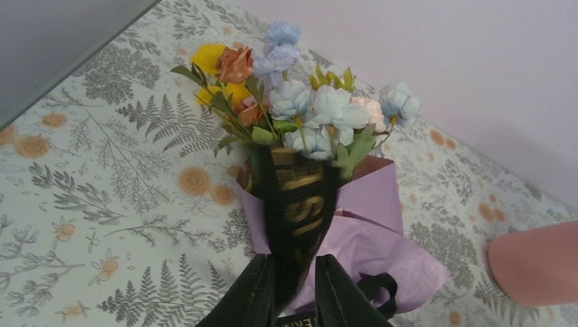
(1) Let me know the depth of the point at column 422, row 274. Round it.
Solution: 14 inches
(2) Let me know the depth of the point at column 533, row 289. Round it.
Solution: 18 inches
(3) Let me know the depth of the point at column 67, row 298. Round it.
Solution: 11 inches
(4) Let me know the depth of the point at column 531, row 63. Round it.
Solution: 20 inches
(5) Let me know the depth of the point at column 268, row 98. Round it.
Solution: 14 inches
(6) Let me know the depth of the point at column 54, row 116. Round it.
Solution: 14 inches
